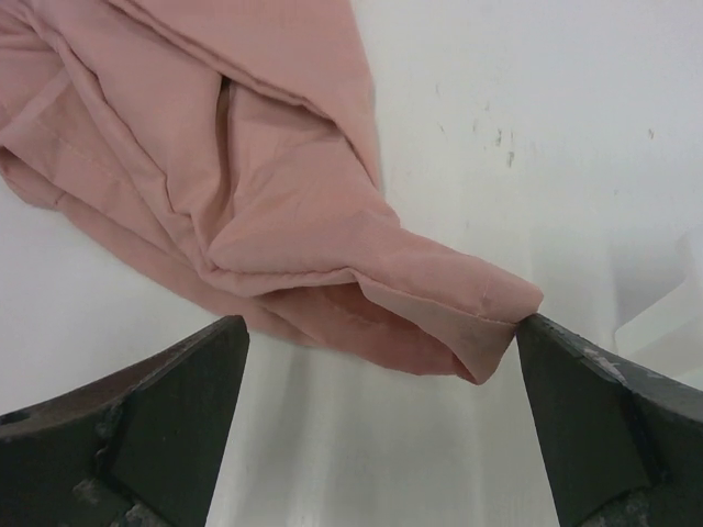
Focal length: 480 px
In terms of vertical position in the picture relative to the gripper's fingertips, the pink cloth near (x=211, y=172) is further up.
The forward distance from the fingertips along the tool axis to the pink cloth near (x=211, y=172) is 93 mm.
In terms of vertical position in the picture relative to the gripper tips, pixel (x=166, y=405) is further down.
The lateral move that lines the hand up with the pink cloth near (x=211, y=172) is 80 mm to the left.
